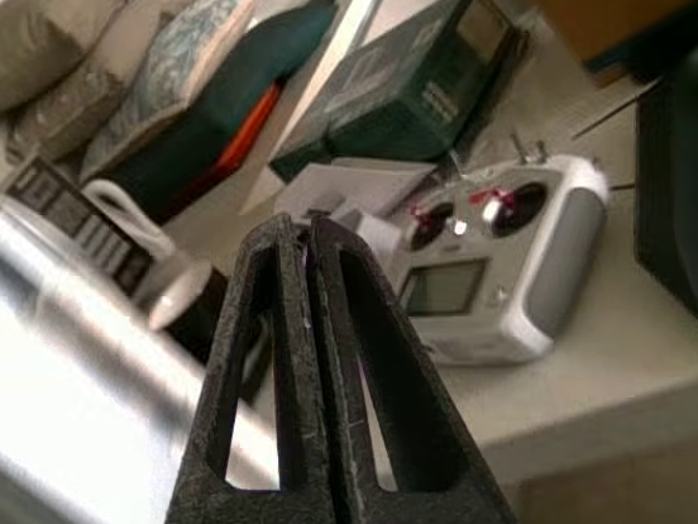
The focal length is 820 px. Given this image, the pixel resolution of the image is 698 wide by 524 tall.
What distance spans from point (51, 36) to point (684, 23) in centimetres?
106.9

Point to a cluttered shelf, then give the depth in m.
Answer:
(685, 368), 0.449 m

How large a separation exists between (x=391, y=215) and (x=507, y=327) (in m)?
0.274

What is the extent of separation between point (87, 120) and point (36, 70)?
13.0cm

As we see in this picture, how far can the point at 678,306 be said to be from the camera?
482 mm

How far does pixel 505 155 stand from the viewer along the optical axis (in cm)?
73.2

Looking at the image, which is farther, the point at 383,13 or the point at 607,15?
the point at 383,13

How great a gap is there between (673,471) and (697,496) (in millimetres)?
65

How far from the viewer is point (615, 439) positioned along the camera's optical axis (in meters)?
0.486

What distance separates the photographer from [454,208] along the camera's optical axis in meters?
0.620

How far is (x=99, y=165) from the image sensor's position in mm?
1517

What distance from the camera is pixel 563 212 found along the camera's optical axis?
54.9cm

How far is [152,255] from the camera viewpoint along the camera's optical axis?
1.240m

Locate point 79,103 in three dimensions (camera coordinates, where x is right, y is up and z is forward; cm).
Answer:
(-49.9, 29.3, 144.3)

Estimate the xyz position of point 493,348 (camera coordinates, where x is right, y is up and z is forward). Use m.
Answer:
(0.088, -0.054, 0.528)

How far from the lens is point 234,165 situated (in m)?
1.407

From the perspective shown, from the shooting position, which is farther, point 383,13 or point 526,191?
point 383,13
